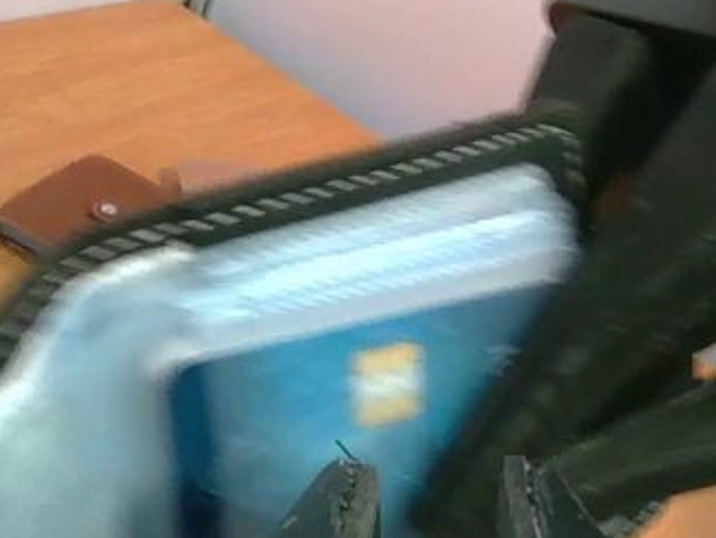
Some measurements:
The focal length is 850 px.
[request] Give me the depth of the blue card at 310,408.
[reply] Approximately 0.109m
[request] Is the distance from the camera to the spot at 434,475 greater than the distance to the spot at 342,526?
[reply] Yes
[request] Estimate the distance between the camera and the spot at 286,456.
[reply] Approximately 0.111m
